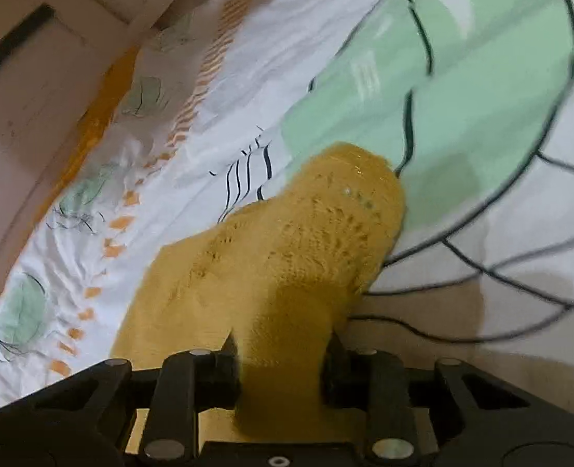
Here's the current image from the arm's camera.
Q1. Need to know the nearer one: point [340, 44] or point [68, 347].
[A] point [68, 347] [B] point [340, 44]
A1. B

Q2. Using depth, how far is point [68, 347] from point [43, 374]?
[A] 1.7 cm [B] 7.7 cm [C] 2.8 cm [D] 4.6 cm
A2. B

Q3. Which of the two, point [160, 415] or point [107, 97], is further from the camera?
[A] point [160, 415] [B] point [107, 97]
A3. B

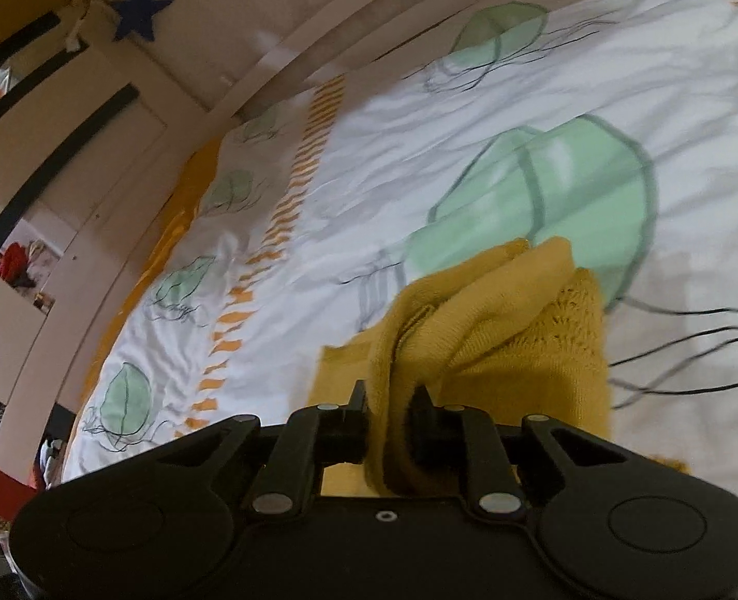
Q4. Need to know the nearer one: point [597, 40] or point [650, 356].
[A] point [650, 356] [B] point [597, 40]
A4. A

Q5. Using depth, how far is point [650, 356] from point [255, 176]?
[A] 38.8 cm [B] 18.3 cm [C] 82.0 cm
A5. C

Q6. Which of the two, point [188, 374] or point [262, 223], is further from the camera?
[A] point [188, 374] [B] point [262, 223]
A6. B

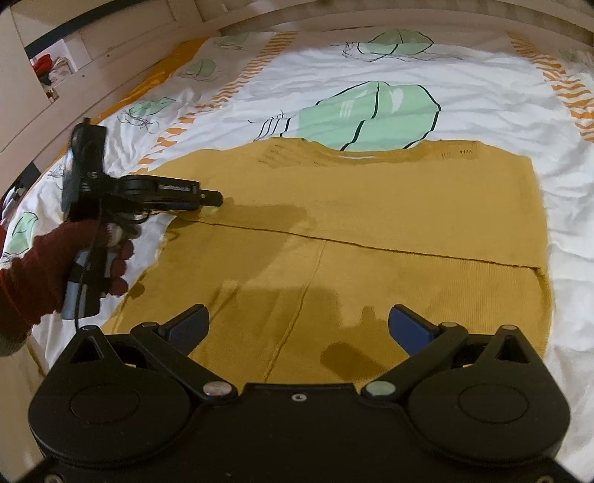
Q7. Need to know the nearer one: point [342, 297] or point [378, 35].
[A] point [342, 297] [B] point [378, 35]
A7. A

Q8. Using depth, how far is point [406, 303] from point [469, 267]?
[A] 3.8 cm [B] 2.5 cm [C] 5.7 cm [D] 8.6 cm
A8. C

Q9. Which of the two, point [406, 303] or point [204, 181], is further from the camera?
[A] point [204, 181] [B] point [406, 303]
A9. A

